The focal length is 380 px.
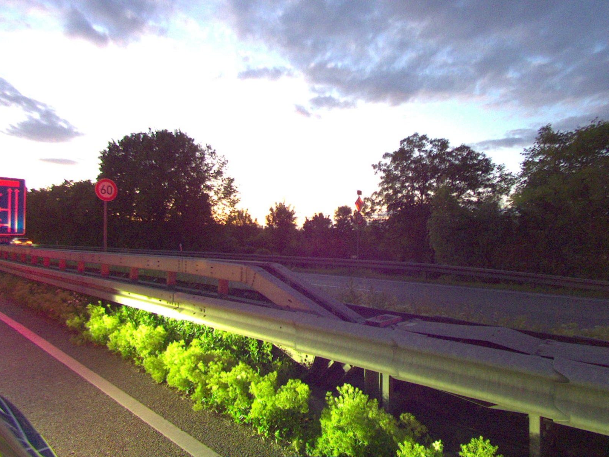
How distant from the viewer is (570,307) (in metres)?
9.33

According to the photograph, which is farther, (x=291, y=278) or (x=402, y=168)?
(x=402, y=168)

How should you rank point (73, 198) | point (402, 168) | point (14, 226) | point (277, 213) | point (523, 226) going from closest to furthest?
point (523, 226) < point (14, 226) < point (402, 168) < point (277, 213) < point (73, 198)

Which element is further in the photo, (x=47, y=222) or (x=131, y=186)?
(x=47, y=222)

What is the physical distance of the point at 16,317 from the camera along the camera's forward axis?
7.17 meters

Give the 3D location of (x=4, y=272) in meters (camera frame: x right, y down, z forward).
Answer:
(-9.08, 1.28, 11.74)

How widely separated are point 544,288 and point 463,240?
588 cm

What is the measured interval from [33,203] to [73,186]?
12300 mm

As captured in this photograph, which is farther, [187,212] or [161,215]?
[161,215]

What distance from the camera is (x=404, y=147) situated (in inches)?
1335

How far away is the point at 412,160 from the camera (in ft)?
109

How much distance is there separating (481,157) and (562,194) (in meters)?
20.4

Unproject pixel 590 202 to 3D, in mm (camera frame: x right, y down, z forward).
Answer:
(11050, -998, 14401)

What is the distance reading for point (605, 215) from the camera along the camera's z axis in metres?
14.7

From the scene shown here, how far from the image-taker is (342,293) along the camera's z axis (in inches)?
451

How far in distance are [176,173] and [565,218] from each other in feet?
92.9

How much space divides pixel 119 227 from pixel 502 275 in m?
40.8

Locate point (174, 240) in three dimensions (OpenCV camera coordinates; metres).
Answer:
(-11.81, 1.04, 34.97)

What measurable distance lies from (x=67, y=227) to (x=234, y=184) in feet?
114

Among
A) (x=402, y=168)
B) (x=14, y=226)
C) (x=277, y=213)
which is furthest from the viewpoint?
(x=277, y=213)

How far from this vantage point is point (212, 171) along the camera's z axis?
3433cm

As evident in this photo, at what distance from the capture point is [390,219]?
1241 inches

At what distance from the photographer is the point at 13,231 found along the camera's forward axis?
2276 cm
